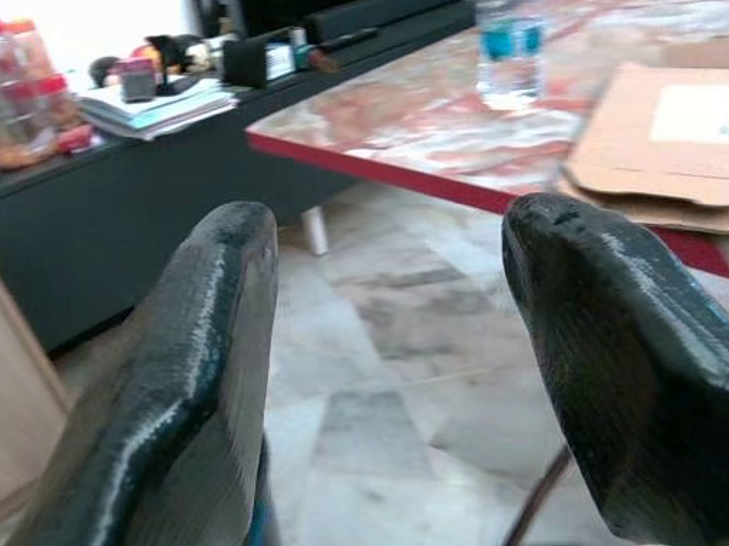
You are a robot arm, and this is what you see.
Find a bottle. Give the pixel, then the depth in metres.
[512, 23], 0.449m
